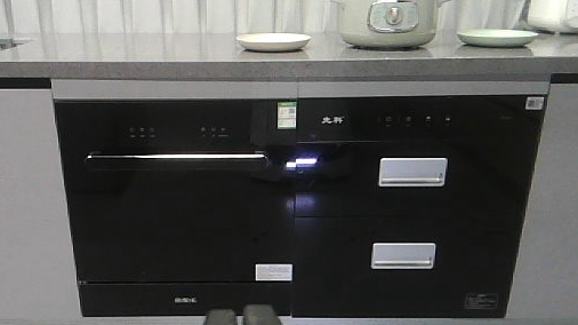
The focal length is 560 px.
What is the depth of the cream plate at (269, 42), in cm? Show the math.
Actual span ≈ 17.9 cm
Opposite edges: (238, 42), (308, 42)
Apparent span = 308 - 238 = 70 px
Distance = focal length * actual span / apparent span = 560 * 17.9 / 70 = 143.2 cm
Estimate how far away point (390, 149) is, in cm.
138.5
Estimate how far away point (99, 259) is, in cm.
151.0
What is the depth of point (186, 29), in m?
1.875
